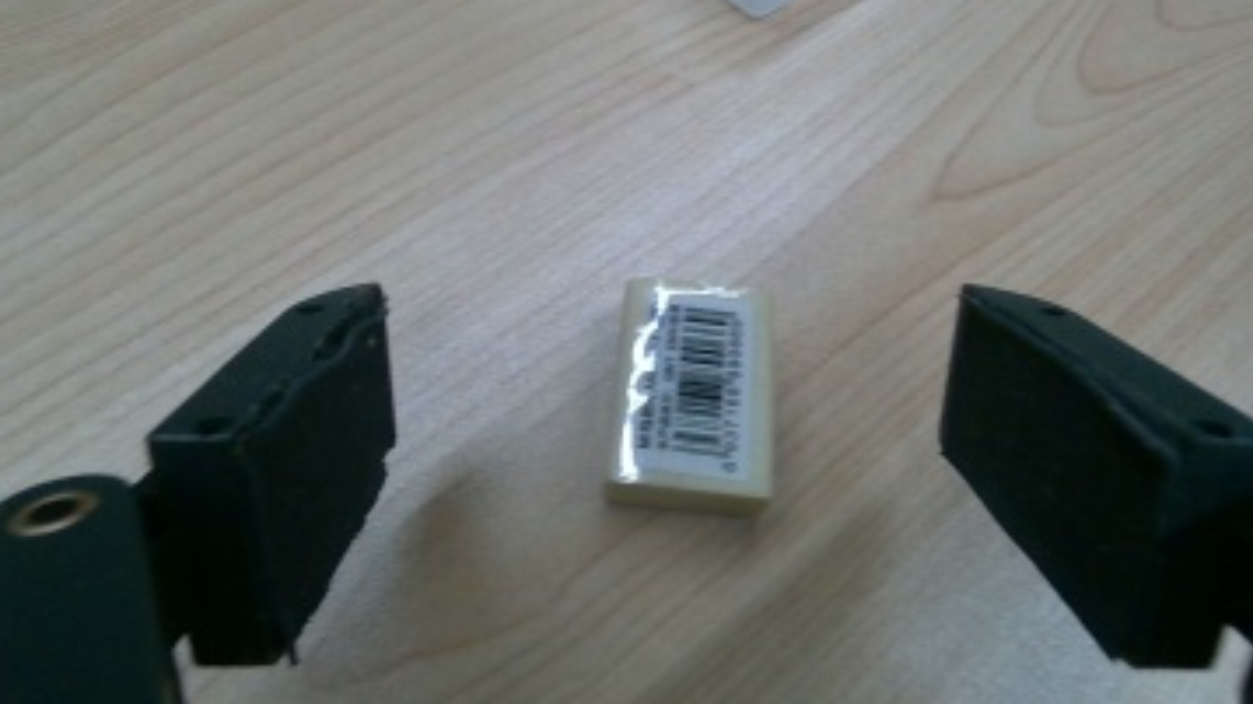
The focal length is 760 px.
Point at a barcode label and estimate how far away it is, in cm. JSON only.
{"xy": [691, 394], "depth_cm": 11.1}
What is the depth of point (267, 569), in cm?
6.5
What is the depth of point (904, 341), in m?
0.126
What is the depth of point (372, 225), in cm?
13.7
